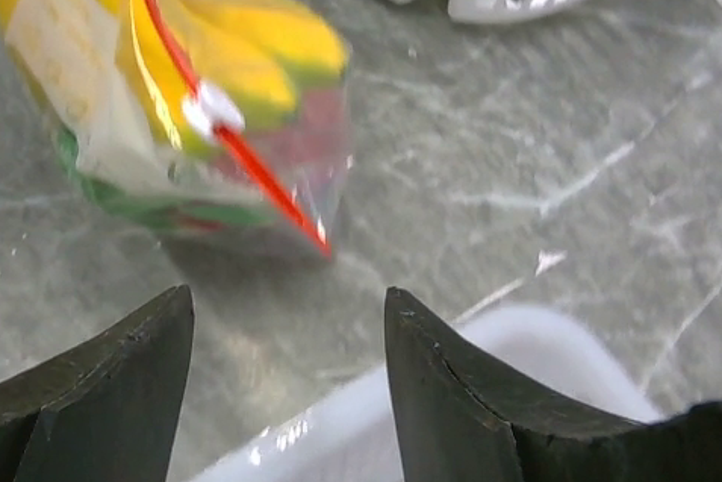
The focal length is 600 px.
> If the image were rotated by two quarter turns, would the white slider sit on the left or right?
right
> Suppose the image is cut in two down the middle and only the right piece is saved. Is the orange-red zip strip in the saved piece?
no
> Which half of the picture would contain the white slider, left or right, after a flip that keeps the top and bottom edges where they are?
right
> Turned upside down by a half turn, would the image show the orange-red zip strip in its right half?
yes
